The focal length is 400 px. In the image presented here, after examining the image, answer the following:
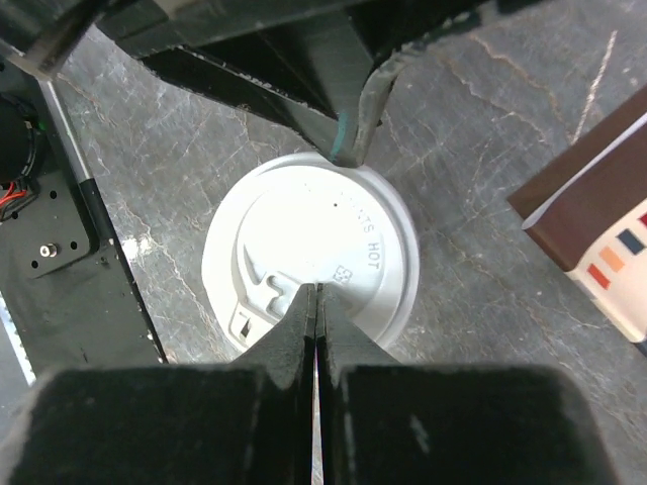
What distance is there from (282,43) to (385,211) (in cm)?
7.3

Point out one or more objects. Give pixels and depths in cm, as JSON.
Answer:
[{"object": "white lid", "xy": [313, 253], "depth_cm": 15.1}]

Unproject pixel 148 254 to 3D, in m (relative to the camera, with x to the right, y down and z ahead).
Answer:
(-0.126, 0.008, 0.285)

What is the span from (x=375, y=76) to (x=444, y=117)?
6.91 inches

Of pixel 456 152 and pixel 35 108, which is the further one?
pixel 35 108

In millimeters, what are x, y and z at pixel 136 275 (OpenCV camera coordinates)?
(-136, 23, 289)

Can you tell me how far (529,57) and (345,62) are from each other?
0.187 meters

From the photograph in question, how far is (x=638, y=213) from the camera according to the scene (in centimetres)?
21.0

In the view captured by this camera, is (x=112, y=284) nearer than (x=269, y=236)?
No

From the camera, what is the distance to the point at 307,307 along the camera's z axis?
123 mm

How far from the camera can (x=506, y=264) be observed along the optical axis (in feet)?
0.754

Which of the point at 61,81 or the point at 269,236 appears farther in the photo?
the point at 61,81

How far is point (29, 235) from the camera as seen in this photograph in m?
0.296

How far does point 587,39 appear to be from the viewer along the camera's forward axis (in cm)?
20.9

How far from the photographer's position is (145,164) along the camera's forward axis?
10.95 inches

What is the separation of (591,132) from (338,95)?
0.187m

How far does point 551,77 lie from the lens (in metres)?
0.215

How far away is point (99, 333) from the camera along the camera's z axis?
0.298 m
